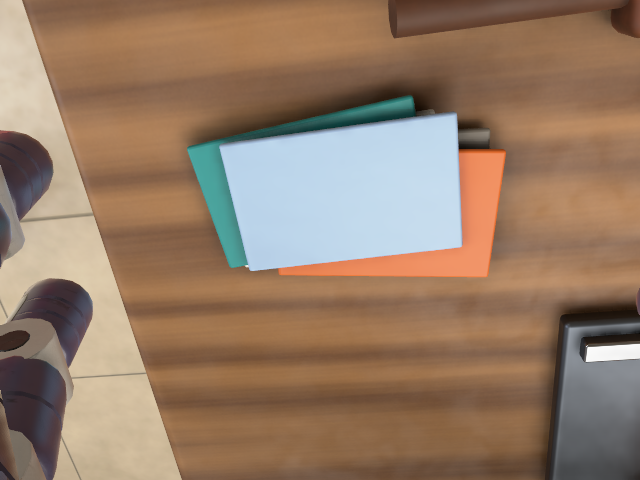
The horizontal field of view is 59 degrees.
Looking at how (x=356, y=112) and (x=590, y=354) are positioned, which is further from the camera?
(x=590, y=354)

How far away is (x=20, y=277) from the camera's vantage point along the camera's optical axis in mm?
1315

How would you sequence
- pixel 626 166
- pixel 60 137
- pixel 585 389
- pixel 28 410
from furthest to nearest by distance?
pixel 60 137 > pixel 585 389 > pixel 626 166 > pixel 28 410

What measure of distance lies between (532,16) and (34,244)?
1.26 meters

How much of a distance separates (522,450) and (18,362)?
1.251 feet

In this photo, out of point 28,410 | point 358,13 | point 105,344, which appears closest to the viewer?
point 28,410

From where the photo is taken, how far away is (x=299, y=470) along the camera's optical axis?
453mm

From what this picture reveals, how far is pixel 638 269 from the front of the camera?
0.35 metres

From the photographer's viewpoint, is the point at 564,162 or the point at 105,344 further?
the point at 105,344

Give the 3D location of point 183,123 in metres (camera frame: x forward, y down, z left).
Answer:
(0.324, -0.067, 0.079)

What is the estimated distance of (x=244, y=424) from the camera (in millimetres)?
432

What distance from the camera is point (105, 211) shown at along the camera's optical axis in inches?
13.87

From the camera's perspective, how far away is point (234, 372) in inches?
16.08

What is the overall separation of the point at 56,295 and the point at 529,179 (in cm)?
25.9

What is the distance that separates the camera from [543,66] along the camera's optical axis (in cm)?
30.1

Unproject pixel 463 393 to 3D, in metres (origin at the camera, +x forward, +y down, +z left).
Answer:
(0.408, 0.112, -0.105)

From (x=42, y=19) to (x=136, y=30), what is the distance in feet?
0.17

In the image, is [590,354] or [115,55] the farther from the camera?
[590,354]

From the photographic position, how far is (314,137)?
0.30 m

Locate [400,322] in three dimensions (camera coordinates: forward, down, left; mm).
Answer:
(382, 56, -55)

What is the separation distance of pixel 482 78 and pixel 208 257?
7.81 inches

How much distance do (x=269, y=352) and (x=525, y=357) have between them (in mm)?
179

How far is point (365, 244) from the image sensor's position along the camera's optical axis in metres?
0.33
